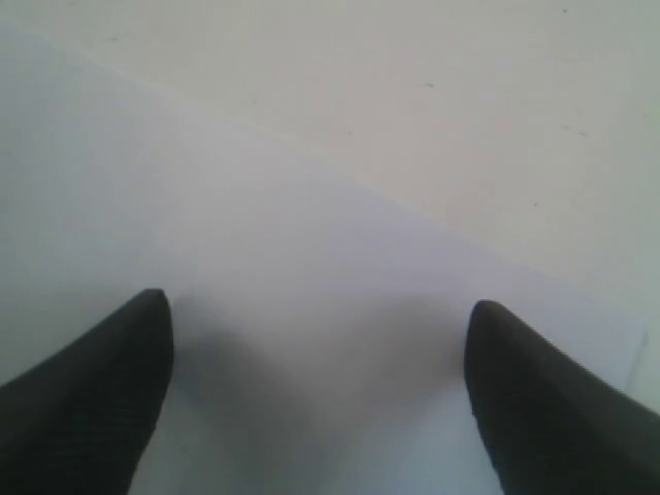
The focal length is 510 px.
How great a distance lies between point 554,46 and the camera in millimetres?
149

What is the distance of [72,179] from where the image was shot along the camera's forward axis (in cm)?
13.8

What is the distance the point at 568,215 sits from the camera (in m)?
0.141

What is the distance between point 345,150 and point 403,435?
0.077 meters

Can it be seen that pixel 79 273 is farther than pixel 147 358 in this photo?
Yes

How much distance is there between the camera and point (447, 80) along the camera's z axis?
0.146 m

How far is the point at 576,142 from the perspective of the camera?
0.474ft

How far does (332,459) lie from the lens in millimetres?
129

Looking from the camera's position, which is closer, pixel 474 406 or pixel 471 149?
pixel 474 406

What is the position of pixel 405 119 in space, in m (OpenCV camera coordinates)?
(0.022, -0.030, 0.144)

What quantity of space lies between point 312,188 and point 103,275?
0.196 ft

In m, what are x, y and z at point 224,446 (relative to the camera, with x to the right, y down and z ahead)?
(-0.026, 0.055, 0.129)

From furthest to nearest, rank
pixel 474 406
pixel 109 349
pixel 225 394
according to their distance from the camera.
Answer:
pixel 225 394
pixel 474 406
pixel 109 349

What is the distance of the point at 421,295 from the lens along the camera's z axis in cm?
13.6

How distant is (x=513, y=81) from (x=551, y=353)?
8.4 cm

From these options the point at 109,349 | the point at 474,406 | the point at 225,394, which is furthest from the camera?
the point at 225,394

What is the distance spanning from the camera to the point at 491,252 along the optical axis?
0.454 ft

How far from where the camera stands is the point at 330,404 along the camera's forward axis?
0.430 feet

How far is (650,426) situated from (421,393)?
6.4 cm

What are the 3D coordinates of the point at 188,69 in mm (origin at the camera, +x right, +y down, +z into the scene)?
(-39, -44, 144)

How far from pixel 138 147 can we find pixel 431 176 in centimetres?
8.1

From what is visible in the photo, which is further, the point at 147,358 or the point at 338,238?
the point at 338,238

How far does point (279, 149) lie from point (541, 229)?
0.075m
